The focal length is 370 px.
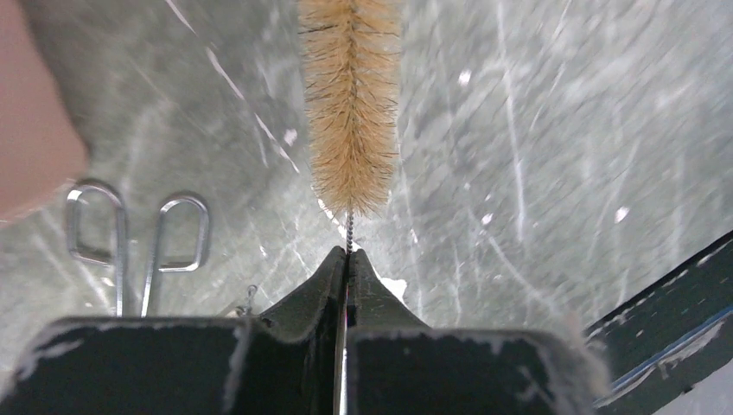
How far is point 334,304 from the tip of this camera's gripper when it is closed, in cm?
5.9

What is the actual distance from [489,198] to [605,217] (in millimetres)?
95

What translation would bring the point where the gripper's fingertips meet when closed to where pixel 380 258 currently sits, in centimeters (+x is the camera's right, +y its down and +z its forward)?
(1.6, 1.5, 10.4)

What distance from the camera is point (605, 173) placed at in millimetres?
262

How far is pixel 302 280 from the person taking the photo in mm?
249

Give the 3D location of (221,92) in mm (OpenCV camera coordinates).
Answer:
(-81, -66, 210)

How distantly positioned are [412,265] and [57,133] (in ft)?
0.727

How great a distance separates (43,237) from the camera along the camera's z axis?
0.216m

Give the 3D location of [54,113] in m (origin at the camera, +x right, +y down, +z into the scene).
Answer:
(-0.165, -0.051, 0.195)

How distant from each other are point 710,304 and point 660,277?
5.8 cm

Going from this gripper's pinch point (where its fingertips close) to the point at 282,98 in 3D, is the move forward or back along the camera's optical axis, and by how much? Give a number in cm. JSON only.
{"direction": "forward", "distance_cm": 6.6}

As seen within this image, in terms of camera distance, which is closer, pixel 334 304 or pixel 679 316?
pixel 334 304

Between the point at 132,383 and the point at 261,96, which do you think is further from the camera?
the point at 261,96

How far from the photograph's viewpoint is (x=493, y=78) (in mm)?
231

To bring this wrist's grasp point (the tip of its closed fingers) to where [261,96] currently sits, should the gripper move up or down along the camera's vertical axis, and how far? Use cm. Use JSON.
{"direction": "up", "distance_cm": 8.2}

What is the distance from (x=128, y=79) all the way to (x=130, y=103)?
1.2 cm

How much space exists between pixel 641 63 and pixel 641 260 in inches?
5.78

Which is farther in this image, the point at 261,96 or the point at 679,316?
the point at 679,316

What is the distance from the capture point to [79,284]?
0.743ft

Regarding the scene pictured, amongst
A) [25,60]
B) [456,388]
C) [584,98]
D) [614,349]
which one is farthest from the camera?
[614,349]

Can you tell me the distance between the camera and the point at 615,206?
271 mm

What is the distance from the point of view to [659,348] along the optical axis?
0.312m

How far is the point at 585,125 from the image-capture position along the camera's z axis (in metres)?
0.250

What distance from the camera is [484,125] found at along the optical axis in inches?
9.39

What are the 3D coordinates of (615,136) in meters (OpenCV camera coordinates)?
(0.172, -0.051, 0.255)

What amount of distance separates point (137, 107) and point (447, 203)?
0.194 metres

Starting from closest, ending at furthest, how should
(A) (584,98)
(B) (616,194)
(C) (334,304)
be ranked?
(C) (334,304)
(A) (584,98)
(B) (616,194)
